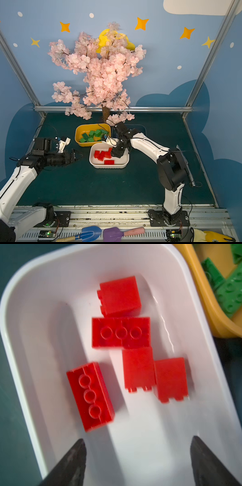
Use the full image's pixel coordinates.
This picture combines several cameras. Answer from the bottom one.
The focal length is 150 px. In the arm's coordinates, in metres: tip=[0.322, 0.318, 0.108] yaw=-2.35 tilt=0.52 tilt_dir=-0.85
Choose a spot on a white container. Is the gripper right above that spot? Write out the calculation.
White container: at (14, 332)
Spot straight below the gripper: (130, 406)
Error right in the image ≈ -0.094 m
Error up in the image ≈ 0.071 m
Image right, in the arm's axes = (cos(yaw), sin(yaw)) = (cos(-2.35), sin(-2.35)) = (-0.703, -0.711)
Image up, in the arm's axes = (-sin(yaw), cos(yaw)) = (0.711, -0.703)
Move = error right × image right + error up × image up = -0.094 × (-0.703, -0.711) + 0.071 × (0.711, -0.703) = (0.117, 0.017) m
Goal = tip + move = (0.322, 0.318) + (0.117, 0.017) = (0.439, 0.335) m
Distance to move = √(0.117² + 0.017²) = 0.118 m
Lined up (within 0.02 m)? 0.118 ≥ 0.02, so no
